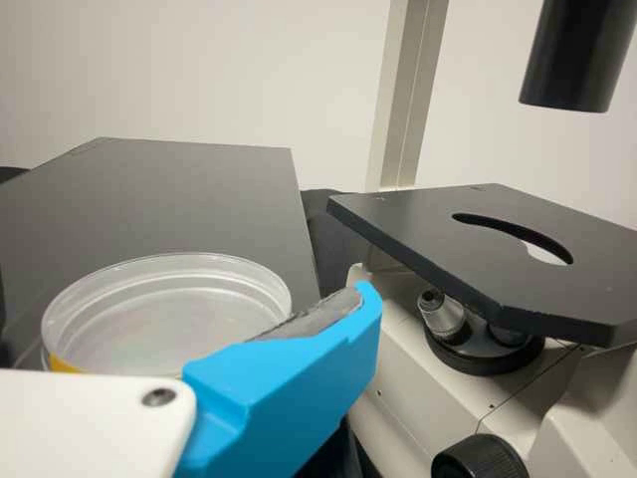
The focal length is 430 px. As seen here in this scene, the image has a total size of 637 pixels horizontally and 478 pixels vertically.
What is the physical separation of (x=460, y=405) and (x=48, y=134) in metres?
1.026

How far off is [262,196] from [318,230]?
0.315 m

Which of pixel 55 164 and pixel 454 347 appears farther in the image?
pixel 55 164

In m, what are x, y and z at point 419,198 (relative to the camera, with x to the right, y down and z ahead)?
(0.078, -0.031, 0.337)

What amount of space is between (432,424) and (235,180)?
0.284 m

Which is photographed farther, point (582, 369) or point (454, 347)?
point (454, 347)

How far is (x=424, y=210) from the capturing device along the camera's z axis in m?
0.309

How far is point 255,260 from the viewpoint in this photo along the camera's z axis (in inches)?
10.72

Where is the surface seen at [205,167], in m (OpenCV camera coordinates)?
(-0.125, -0.077, 0.476)

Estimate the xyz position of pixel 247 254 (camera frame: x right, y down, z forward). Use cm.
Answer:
(-4.6, 1.1, 27.9)

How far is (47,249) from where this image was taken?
0.876 feet

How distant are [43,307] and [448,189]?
0.296 meters

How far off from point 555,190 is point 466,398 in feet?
2.665

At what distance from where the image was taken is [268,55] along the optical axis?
90.7 cm

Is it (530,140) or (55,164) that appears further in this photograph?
(530,140)

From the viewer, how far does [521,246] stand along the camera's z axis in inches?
10.27

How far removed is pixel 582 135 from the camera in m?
0.886

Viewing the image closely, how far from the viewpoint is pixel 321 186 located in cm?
102.7

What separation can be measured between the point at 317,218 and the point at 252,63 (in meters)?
0.396

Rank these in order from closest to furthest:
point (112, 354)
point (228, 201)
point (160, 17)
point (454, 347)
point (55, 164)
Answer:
point (112, 354) < point (454, 347) < point (228, 201) < point (55, 164) < point (160, 17)

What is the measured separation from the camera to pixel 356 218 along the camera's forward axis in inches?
11.39

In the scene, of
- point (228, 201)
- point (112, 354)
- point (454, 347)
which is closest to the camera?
point (112, 354)

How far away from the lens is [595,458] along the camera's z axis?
0.666 ft
